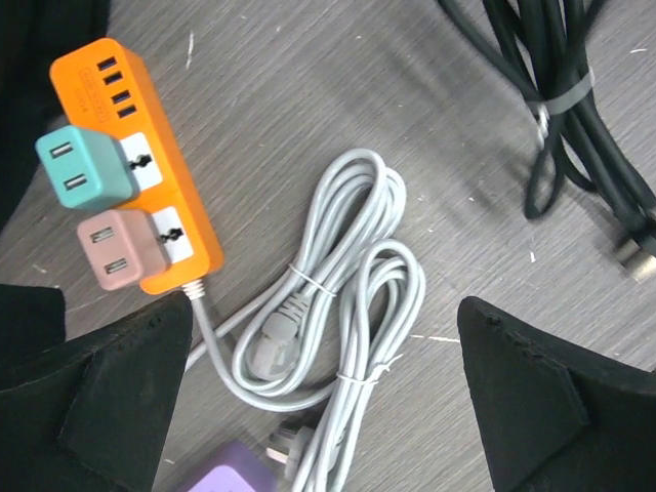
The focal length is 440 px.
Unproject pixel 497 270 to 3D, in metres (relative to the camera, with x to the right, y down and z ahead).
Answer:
(0.115, 0.016, 0.300)

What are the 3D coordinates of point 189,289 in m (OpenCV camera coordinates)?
(-0.092, 0.029, 0.293)

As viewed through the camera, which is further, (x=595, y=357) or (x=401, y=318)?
(x=401, y=318)

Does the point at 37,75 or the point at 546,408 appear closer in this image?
the point at 546,408

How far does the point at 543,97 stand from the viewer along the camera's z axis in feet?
0.652

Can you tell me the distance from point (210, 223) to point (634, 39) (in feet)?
1.004

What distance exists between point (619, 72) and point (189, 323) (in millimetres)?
309

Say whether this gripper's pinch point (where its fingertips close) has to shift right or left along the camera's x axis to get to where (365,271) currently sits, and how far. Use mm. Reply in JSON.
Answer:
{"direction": "right", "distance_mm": 24}

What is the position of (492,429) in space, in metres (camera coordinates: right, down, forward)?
(0.043, 0.048, 0.115)

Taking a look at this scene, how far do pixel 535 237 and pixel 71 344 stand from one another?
0.926 feet

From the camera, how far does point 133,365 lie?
10.4cm

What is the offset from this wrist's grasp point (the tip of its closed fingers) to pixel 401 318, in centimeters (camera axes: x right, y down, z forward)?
(4.8, 2.7, 13.4)

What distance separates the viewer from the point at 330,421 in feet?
0.889

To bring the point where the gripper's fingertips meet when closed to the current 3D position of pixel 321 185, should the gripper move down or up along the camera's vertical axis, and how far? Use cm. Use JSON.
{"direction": "up", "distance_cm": 5.8}

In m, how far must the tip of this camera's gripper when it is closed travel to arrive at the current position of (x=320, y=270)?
0.135

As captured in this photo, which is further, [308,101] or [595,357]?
[308,101]

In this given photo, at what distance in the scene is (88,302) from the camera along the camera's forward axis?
31.4 centimetres

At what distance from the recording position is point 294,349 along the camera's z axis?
283mm

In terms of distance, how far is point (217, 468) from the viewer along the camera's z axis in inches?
11.29

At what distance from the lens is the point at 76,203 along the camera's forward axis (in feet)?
0.760

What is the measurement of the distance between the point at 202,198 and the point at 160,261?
6.3 cm

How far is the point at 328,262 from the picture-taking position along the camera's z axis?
283 millimetres

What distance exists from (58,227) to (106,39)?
0.432 feet

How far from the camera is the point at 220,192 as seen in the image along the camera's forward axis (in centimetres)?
30.4

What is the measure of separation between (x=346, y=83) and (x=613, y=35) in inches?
6.94
